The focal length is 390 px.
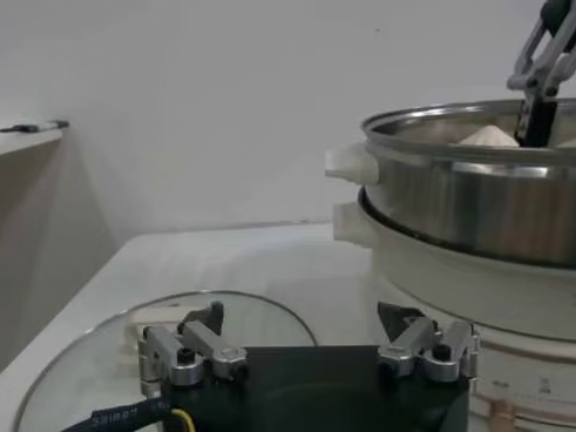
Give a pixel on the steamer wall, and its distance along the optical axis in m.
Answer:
[512, 210], 0.236 m

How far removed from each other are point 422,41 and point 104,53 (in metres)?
0.521

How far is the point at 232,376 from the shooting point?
14.7 centimetres

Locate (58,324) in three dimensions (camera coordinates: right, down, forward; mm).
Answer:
(-291, 137, 476)

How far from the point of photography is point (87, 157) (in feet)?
2.304

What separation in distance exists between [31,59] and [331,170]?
2.012 feet

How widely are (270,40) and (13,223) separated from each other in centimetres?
60.9

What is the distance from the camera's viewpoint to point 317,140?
68.3 cm

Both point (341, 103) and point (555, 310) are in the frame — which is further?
point (341, 103)

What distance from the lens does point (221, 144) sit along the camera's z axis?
2.260ft

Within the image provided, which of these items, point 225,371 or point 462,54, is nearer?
point 225,371

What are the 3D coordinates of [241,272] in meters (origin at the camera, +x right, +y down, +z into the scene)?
(-0.070, 0.084, 0.571)

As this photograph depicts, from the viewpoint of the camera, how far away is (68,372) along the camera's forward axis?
386 millimetres

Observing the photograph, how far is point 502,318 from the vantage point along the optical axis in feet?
0.862

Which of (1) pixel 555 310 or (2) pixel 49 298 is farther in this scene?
(2) pixel 49 298

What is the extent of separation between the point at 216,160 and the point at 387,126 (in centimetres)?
37.2

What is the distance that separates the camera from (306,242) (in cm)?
65.8

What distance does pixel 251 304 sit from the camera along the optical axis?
1.578 feet
